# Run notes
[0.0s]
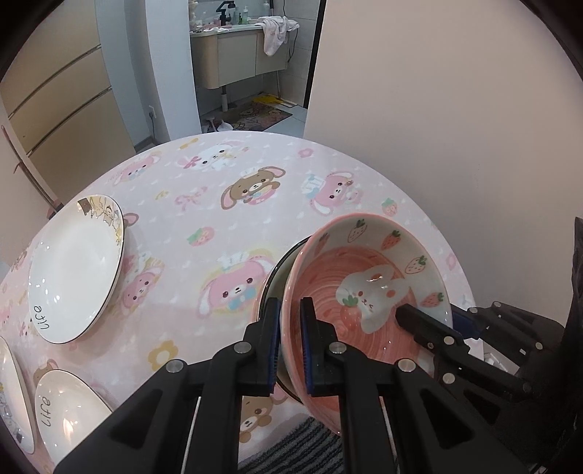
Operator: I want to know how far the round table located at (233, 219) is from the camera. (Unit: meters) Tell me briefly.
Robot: 0.252 metres.
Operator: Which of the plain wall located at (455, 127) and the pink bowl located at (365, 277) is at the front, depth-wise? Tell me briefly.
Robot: I'd say the pink bowl.
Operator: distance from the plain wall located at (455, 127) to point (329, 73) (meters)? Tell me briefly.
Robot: Around 0.266 metres, point to point.
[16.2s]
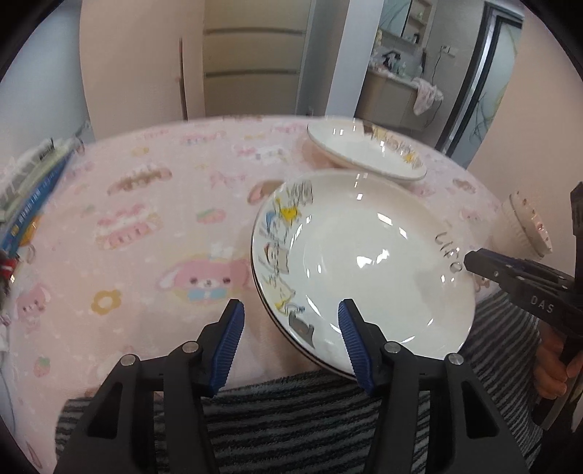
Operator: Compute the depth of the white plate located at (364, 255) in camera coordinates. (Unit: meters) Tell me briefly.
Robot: Somewhere near 0.200 metres.
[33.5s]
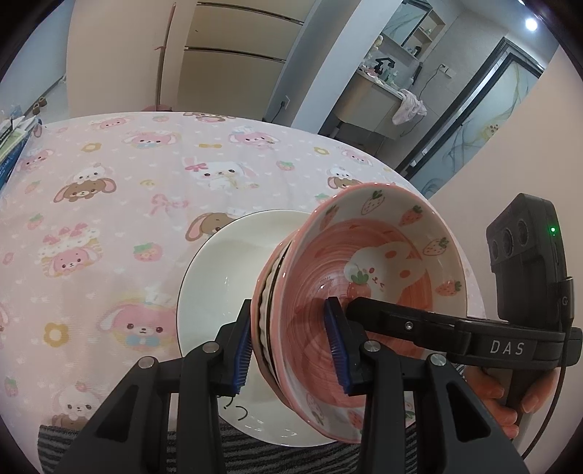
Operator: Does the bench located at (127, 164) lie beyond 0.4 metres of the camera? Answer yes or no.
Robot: No.
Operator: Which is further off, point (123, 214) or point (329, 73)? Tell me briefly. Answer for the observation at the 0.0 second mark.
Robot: Point (329, 73) is the farther one.
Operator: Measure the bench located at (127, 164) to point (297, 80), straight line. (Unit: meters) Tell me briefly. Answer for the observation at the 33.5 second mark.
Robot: My estimate is 1.455 metres.
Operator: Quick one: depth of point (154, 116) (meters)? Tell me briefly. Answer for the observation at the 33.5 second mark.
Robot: I'd say 0.293 metres.
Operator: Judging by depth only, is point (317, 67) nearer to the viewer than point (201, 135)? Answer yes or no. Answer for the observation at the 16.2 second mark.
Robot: No.
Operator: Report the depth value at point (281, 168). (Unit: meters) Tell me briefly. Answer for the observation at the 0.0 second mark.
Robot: The camera is 0.303 metres from point (281, 168).
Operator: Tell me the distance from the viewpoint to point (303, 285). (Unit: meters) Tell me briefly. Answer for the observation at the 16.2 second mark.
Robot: The depth is 0.168 metres.
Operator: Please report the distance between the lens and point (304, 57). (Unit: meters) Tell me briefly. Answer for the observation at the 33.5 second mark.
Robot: 1.116 metres or so.
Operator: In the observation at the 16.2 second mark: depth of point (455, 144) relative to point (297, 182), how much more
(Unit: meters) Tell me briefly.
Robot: Looks like 1.383 metres.
